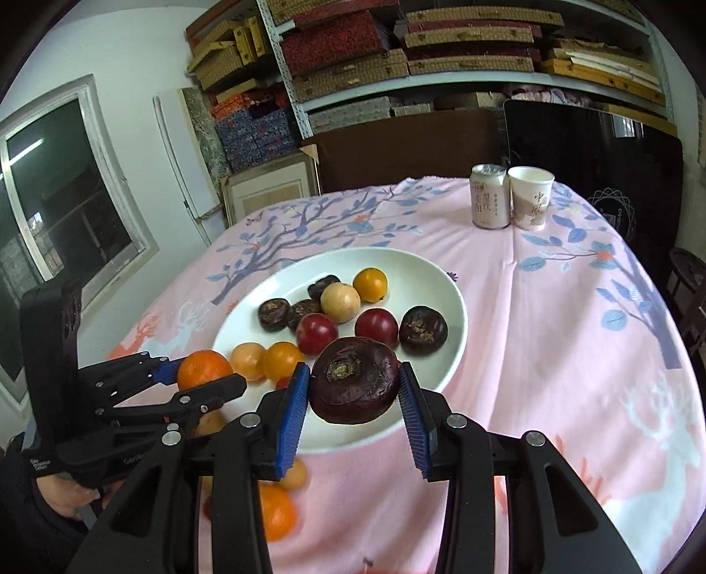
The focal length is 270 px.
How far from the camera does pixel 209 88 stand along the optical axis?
1072 millimetres

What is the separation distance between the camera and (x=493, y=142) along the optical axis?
860 mm

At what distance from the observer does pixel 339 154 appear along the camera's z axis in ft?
3.701

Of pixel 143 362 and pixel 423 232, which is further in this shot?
pixel 423 232

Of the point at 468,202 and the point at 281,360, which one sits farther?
the point at 468,202

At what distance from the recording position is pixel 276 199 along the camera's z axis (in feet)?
4.260

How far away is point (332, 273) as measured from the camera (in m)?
0.341

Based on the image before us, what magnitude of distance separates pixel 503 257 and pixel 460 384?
0.196m

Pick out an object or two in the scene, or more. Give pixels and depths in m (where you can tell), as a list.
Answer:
- dark water chestnut (354, 380)
- counter (551, 352): 0.185 m

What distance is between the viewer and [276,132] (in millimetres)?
1221

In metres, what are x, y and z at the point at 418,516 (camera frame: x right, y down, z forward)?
(0.041, 0.137, 0.130)

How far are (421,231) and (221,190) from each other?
147.2cm

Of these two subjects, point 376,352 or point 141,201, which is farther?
point 141,201

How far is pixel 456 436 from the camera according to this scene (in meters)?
0.068

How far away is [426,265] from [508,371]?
0.458 feet

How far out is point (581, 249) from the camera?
0.265 m

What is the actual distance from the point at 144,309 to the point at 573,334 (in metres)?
1.541

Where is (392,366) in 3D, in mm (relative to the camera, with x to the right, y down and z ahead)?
(16, 27, 111)
